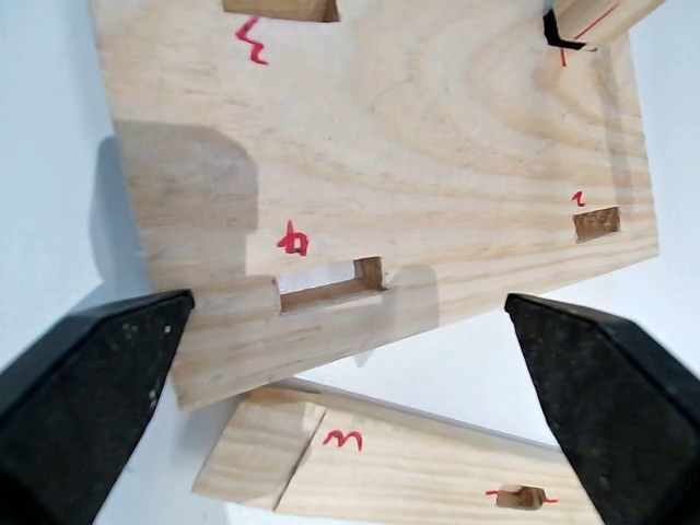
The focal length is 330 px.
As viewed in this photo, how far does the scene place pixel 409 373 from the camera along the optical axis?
145 mm

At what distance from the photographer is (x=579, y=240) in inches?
6.09

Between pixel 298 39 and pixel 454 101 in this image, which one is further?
pixel 454 101

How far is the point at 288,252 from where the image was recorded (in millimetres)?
101

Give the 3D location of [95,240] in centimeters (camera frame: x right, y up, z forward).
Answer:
(-8.1, 1.4, 10.7)

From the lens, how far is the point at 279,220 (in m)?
0.100

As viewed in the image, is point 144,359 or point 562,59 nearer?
point 144,359

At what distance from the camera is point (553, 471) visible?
0.537 ft

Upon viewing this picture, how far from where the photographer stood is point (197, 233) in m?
0.092

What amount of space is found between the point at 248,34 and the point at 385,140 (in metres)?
0.050

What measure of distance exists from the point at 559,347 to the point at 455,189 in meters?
0.070

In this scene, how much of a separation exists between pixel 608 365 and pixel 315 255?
0.076 metres

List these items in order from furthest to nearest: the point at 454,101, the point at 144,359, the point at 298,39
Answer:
the point at 454,101 > the point at 298,39 > the point at 144,359

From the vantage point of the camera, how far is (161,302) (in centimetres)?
8.0

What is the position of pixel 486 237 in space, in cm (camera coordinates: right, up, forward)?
(5.4, 1.8, 13.1)

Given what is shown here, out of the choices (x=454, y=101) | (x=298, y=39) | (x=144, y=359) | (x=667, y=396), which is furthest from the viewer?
(x=454, y=101)

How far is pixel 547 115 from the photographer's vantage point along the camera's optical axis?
14.4cm

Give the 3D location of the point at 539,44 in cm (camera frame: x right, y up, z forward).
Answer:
(8.2, 10.3, 14.3)

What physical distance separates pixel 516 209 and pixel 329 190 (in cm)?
8.2

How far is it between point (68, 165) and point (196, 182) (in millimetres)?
47

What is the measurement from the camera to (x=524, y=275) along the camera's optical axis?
0.139 metres

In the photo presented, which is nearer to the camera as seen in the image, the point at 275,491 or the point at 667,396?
the point at 667,396

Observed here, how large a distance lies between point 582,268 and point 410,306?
89 mm
